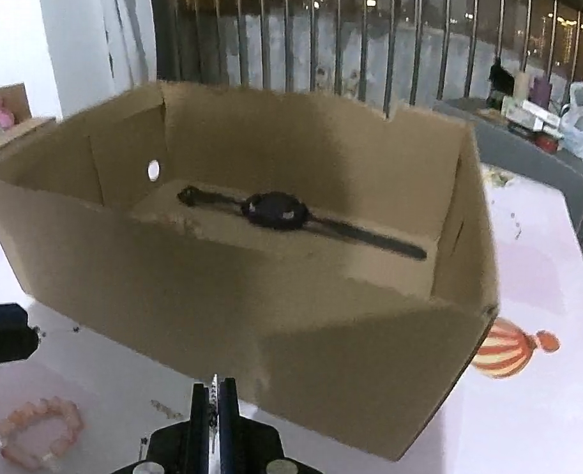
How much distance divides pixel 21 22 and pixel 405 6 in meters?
1.816

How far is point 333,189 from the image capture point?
0.356 m

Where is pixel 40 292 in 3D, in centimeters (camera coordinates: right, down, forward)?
(-17.9, 3.5, 23.9)

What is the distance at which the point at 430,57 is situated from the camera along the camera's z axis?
1944mm

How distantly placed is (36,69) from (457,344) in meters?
1.408

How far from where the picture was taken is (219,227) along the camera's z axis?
34.2 centimetres

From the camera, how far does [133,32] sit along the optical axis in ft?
3.988

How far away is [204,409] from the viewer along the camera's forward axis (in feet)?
0.321

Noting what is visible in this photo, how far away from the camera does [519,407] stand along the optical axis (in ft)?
0.677

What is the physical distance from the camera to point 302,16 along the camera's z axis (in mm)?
2030

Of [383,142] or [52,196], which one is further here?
[383,142]

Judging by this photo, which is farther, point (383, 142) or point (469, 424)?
point (383, 142)

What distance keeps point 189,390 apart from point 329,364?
0.098m

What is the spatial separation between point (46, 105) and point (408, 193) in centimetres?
127.6

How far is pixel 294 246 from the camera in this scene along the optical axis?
1.060 ft

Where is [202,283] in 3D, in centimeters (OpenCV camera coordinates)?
(-3.6, 1.8, 15.4)

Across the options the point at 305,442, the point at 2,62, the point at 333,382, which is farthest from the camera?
the point at 2,62
